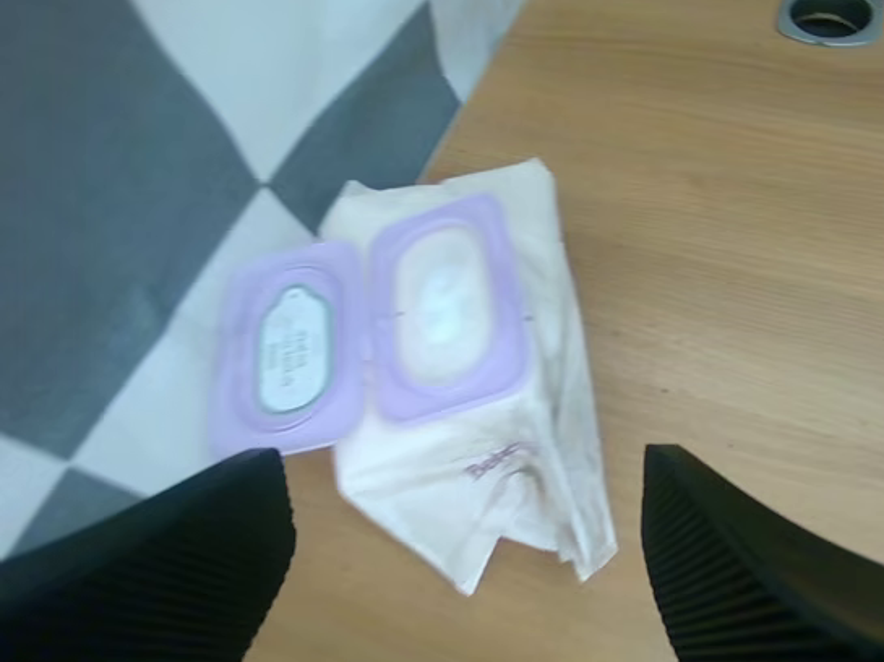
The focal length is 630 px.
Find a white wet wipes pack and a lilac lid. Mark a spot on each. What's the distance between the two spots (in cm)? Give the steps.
White wet wipes pack: pixel (474, 450), depth: about 25.3 cm
Lilac lid: pixel (289, 377), depth: about 24.8 cm
Gap across the image: about 7.8 cm
Depth gap = 25.3 - 24.8 = 0.5 cm
Distance = sqrt(gap across the image^2 + depth gap^2) = sqrt(7.8^2 + 0.5^2) = 7.8 cm
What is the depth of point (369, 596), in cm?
27.6
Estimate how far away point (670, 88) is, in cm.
41.3
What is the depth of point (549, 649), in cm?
26.1
